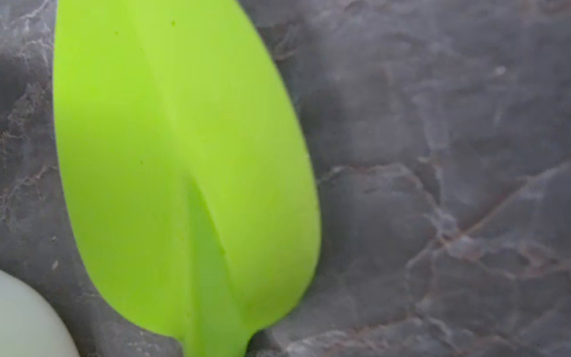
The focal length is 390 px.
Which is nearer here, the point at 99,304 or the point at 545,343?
the point at 545,343

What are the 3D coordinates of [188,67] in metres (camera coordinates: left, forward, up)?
(0.021, 0.081, 0.021)

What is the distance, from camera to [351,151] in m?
0.091

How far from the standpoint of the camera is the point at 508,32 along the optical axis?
0.083 m

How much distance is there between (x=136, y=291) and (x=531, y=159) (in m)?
0.087

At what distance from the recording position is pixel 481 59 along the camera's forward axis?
84mm

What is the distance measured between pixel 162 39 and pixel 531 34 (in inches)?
2.66

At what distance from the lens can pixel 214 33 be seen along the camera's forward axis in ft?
0.269

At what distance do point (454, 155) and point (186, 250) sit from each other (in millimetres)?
57

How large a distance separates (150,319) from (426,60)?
0.081 metres

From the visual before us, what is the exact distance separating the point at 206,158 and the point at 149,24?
0.028 m

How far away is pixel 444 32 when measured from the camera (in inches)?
3.38

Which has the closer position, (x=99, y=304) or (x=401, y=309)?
(x=401, y=309)

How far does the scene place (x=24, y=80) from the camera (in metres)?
0.124

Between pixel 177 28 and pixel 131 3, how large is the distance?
0.011 meters

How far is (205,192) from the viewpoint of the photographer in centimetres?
8.1

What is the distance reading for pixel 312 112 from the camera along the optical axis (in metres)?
0.093

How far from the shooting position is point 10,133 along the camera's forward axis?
0.416 ft

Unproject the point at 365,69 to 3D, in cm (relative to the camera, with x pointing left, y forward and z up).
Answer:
(-1.5, 9.0, 2.1)

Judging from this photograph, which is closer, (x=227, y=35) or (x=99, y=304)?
(x=227, y=35)

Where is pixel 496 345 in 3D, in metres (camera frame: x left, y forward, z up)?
(-0.040, 0.082, -0.031)
